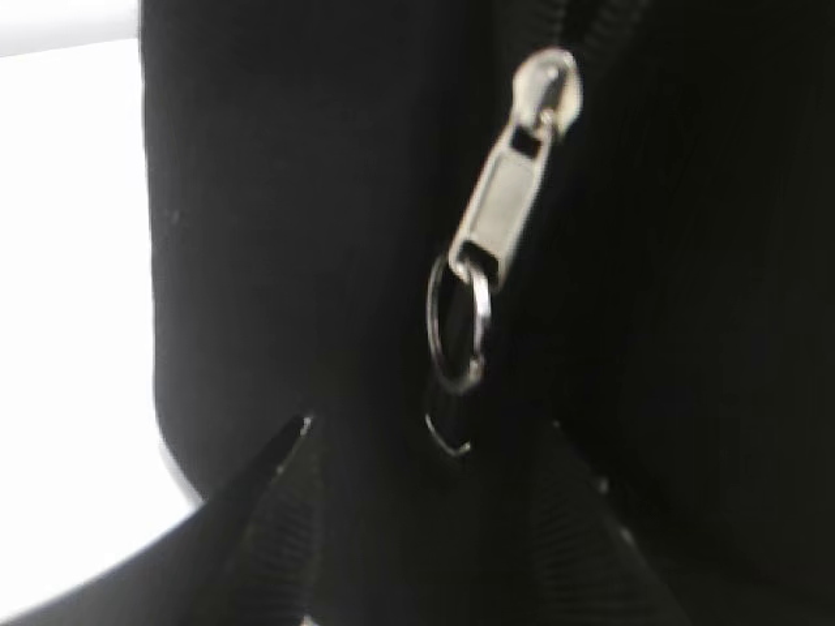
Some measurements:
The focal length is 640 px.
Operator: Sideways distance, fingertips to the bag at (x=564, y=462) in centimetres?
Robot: 2 centimeters to the right
